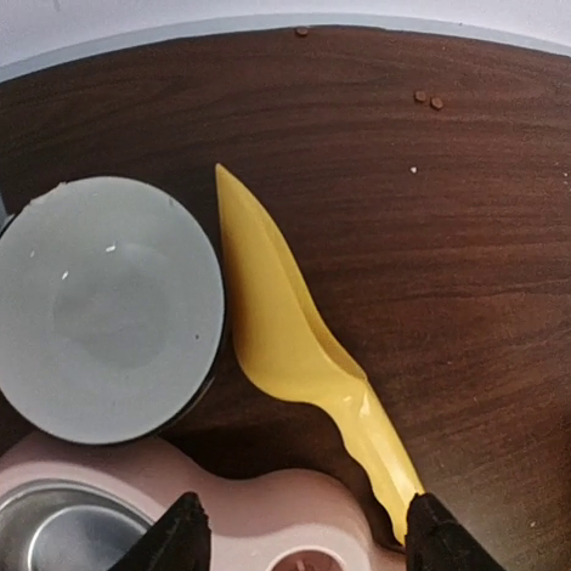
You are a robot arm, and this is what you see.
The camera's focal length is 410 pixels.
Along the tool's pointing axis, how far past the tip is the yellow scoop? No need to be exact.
0.08 m.
